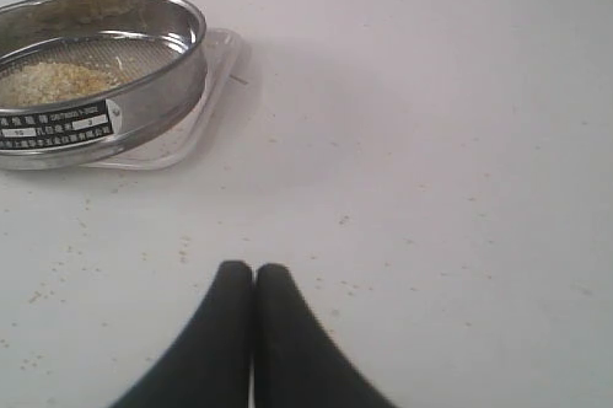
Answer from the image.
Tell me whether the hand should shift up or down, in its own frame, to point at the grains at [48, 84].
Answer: down
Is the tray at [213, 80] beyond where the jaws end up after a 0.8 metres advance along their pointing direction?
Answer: Nope.
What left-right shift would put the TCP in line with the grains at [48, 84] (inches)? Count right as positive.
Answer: -5.9
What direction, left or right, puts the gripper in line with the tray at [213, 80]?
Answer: left
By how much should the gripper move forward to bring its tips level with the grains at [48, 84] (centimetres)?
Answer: 34.3
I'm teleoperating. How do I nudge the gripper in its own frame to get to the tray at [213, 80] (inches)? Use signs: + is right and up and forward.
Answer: -1.1, -1.8, 14.3
